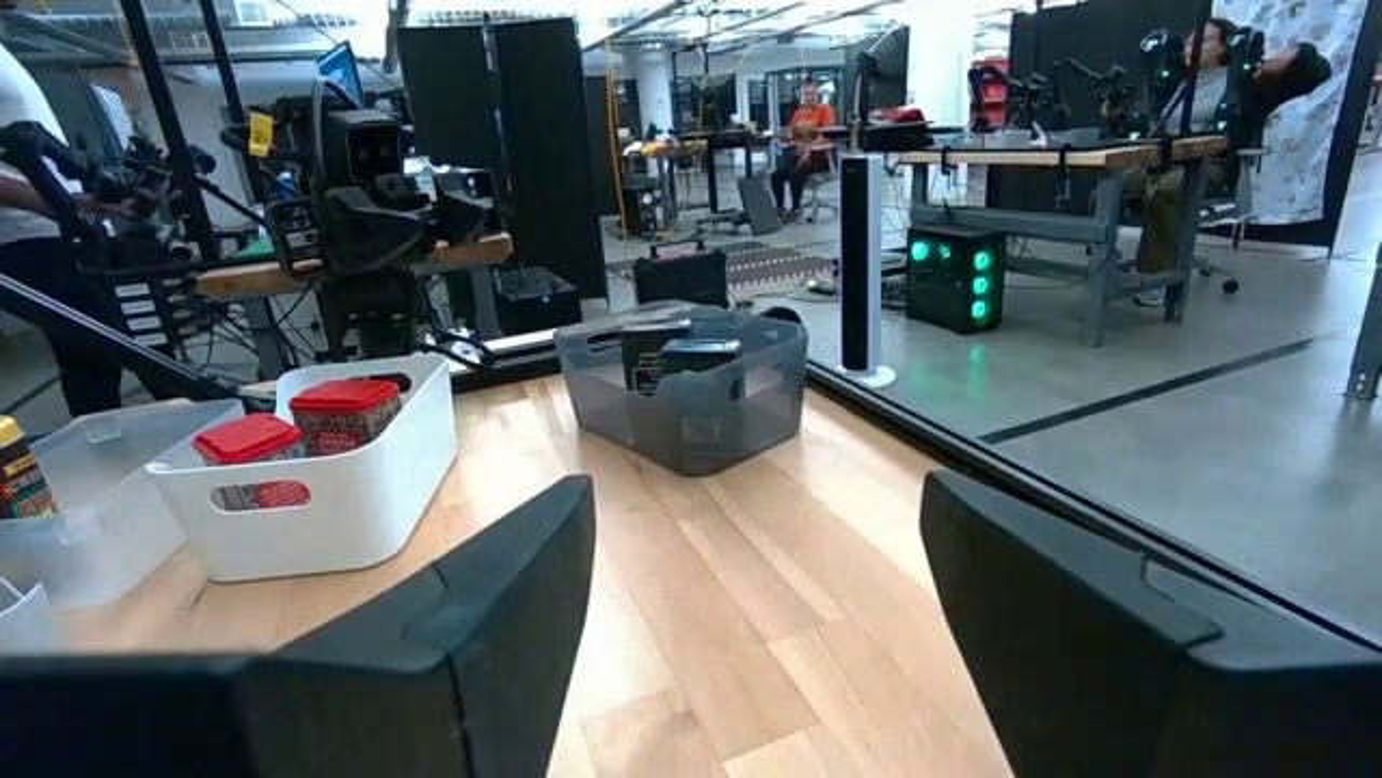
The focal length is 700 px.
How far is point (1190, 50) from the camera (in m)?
3.154
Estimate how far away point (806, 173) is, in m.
4.836
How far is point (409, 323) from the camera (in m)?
0.688
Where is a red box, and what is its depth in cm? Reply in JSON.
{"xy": [342, 409], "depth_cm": 47.7}
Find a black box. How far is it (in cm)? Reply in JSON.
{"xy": [957, 256], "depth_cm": 357.4}
